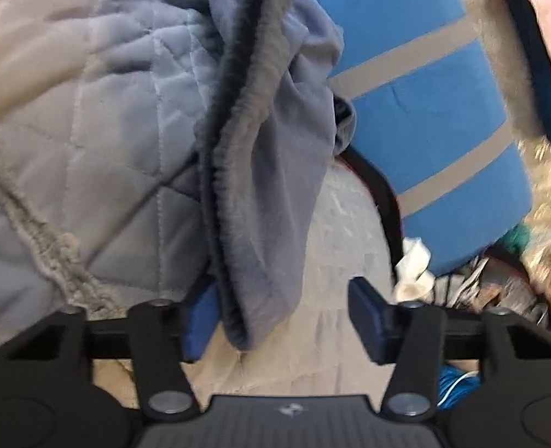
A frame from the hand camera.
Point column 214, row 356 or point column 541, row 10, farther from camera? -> point column 541, row 10
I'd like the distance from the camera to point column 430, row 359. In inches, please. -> 2.7 inches
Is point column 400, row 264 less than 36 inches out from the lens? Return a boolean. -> true
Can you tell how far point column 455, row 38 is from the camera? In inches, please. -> 23.1 inches
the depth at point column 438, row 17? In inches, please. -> 22.5 inches
